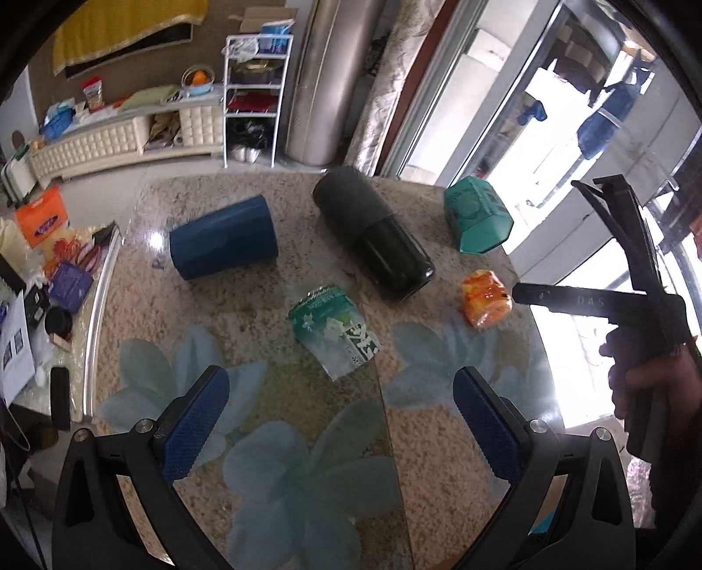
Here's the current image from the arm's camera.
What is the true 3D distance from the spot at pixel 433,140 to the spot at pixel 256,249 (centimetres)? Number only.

163.5

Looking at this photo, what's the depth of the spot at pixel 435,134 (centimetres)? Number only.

141.5

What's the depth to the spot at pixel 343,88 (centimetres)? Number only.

115.3

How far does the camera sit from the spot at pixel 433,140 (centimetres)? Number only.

145.9

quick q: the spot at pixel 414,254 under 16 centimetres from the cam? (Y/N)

N

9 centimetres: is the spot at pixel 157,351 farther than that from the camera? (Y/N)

Y

